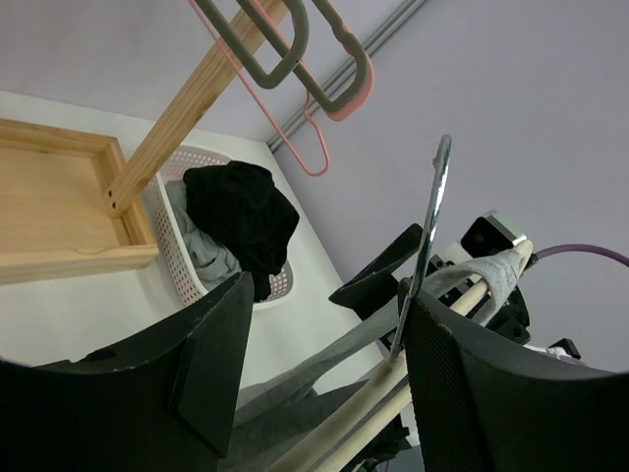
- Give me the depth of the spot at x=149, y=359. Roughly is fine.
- Around 7 cm.
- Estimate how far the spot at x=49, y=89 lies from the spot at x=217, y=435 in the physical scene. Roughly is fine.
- Around 78 cm.
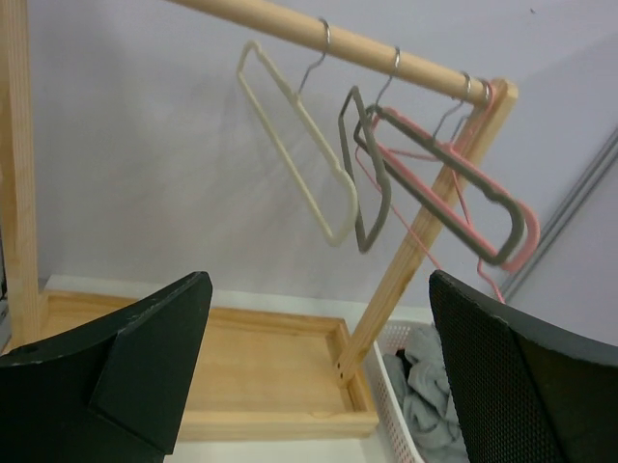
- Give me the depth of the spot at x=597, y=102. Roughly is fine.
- Around 80 cm.
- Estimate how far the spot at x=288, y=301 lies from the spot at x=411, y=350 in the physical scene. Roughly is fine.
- Around 32 cm.
